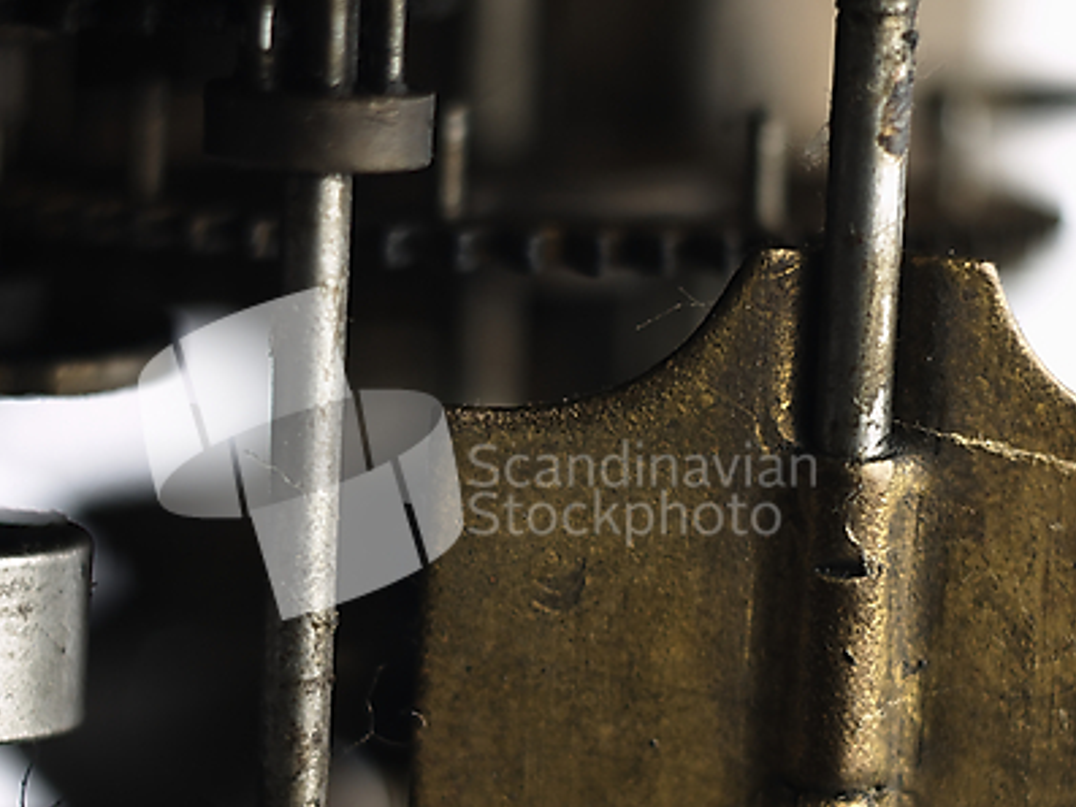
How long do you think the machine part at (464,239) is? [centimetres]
3.5 centimetres
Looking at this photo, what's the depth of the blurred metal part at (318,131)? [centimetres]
6.9 centimetres
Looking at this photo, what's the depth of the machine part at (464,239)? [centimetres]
8.3 centimetres
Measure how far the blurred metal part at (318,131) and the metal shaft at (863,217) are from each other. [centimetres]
1.5 centimetres
